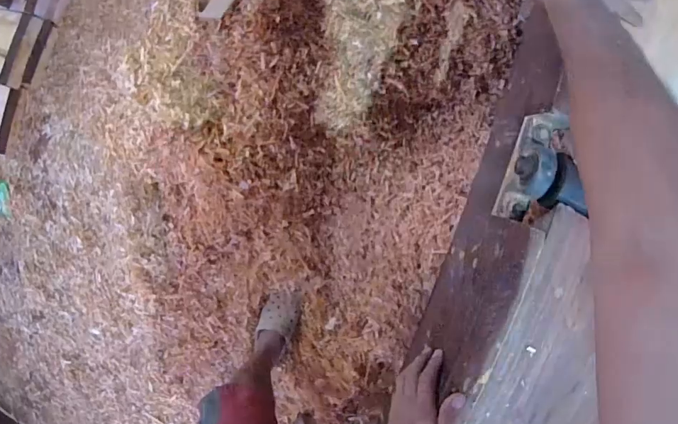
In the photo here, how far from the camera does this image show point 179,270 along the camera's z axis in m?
1.126

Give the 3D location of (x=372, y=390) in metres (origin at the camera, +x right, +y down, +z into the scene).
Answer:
(0.076, 0.443, 1.018)

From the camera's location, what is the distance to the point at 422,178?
0.894 metres

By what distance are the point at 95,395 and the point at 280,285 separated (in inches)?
32.37

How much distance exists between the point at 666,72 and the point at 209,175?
86.8cm

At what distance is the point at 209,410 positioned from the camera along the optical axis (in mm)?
761

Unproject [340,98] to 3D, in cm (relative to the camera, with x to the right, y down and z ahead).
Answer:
(0.0, -22.4, 84.9)

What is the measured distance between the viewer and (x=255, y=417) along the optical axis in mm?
749

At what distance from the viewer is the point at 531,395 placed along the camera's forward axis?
1.632 ft

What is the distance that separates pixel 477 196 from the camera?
602 millimetres

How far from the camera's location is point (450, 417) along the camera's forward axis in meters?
0.487

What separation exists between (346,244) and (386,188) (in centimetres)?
19.2

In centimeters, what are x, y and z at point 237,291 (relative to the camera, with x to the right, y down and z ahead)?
(-28.3, 21.9, 118.0)

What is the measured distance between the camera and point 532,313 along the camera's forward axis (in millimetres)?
487

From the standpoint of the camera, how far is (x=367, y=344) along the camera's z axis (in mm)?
1045

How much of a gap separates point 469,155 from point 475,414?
0.552m
